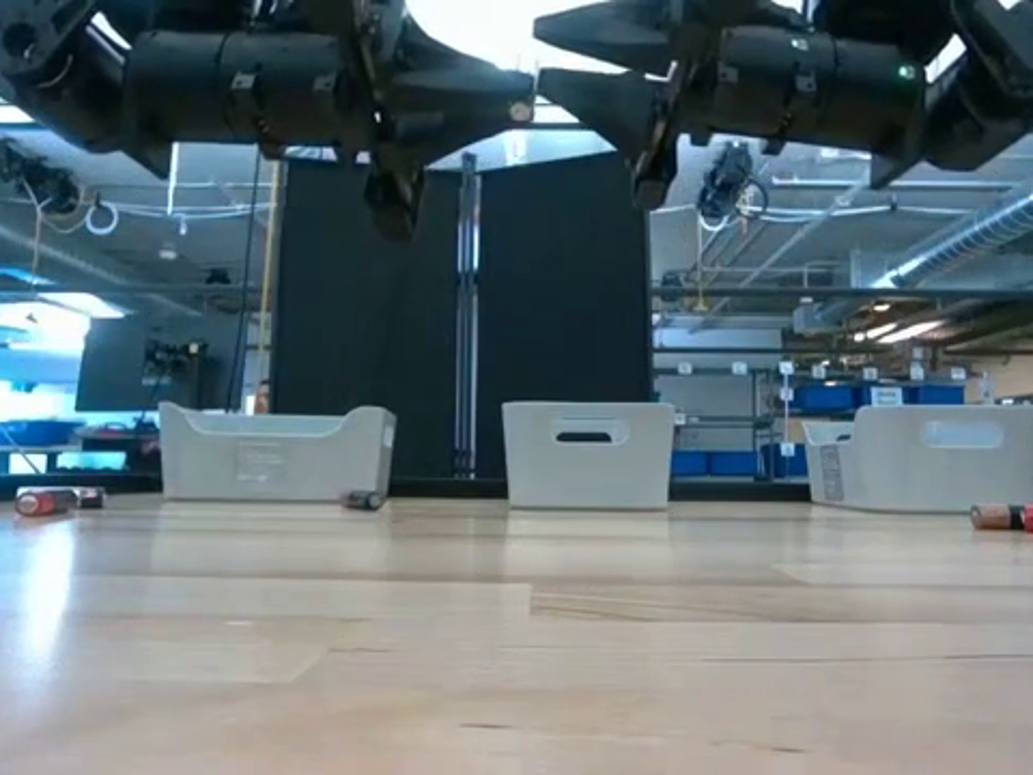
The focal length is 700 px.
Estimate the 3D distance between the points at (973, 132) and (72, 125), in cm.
48.3
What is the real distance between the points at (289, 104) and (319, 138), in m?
0.023
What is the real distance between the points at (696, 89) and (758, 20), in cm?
4.7
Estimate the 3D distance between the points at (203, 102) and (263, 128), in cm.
3.1
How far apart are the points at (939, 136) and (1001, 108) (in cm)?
3.4
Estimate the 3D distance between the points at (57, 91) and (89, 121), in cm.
2.2
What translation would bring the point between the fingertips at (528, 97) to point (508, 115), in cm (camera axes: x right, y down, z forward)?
-1.0, 0.9, 0.1
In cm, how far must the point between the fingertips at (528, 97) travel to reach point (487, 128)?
2.7
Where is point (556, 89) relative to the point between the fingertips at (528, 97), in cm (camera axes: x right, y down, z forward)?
1.6, -1.3, 1.9
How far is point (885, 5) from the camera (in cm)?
37.9
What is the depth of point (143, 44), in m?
0.359
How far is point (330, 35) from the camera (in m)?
0.316
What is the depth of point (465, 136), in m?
0.379
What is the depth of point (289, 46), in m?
0.355
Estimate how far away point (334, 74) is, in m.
0.351
